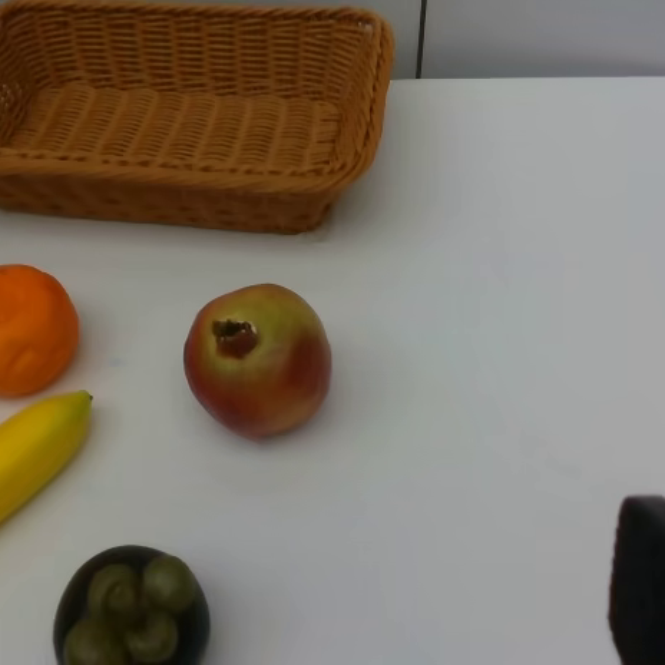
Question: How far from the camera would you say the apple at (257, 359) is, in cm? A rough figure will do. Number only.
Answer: 40

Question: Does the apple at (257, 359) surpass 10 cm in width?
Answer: nope

